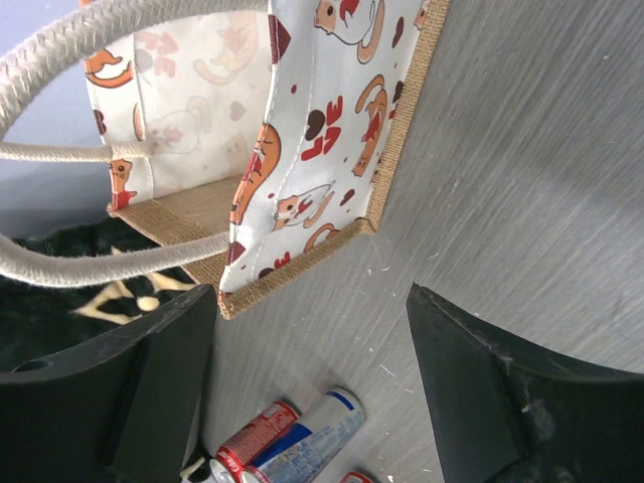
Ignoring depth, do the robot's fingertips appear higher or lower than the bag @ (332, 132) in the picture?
lower
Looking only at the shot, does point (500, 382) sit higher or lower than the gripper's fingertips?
lower
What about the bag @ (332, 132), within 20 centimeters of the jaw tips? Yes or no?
yes
